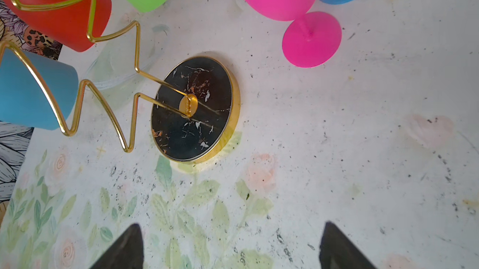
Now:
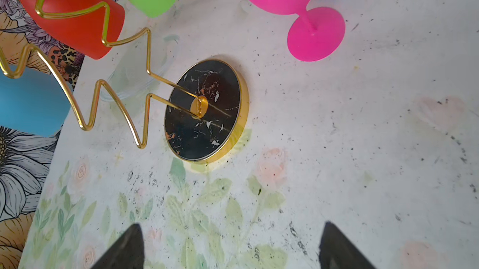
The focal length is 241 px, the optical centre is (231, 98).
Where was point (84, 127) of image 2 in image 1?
[66, 133]
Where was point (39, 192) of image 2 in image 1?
[13, 180]
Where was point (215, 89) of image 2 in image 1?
[205, 88]
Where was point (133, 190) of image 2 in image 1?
[115, 186]
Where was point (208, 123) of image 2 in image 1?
[197, 123]
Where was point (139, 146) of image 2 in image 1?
[126, 149]
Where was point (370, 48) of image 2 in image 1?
[365, 60]
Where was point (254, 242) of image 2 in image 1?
[240, 247]
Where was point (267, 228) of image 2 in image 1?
[254, 233]
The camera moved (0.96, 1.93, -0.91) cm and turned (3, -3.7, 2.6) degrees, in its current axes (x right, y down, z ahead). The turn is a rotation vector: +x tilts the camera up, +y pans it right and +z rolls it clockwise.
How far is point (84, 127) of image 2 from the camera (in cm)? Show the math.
In image 1: (66, 133)
Lens distortion: small
Without the rotation = (66, 133) rotated by (-3, 3.7, -2.6) degrees = (88, 151)
Shift in y = 151 − 127 = 24 px
Pixels from centre = 151 − 98 = 53 px
Depth = (focal length × move down − pixels from centre × move ahead) ÷ shift = (241 × 1.93 − 53 × (-0.91)) ÷ 24 = (465.13 − (-48.23)) ÷ 24 = 513.36 ÷ 24 = 21.4 cm
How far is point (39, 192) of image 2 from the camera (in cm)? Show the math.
In image 1: (13, 180)
Lens distortion: small, but non-square pixels can throw off triangulation
Estimated depth ≈ 67.6 cm
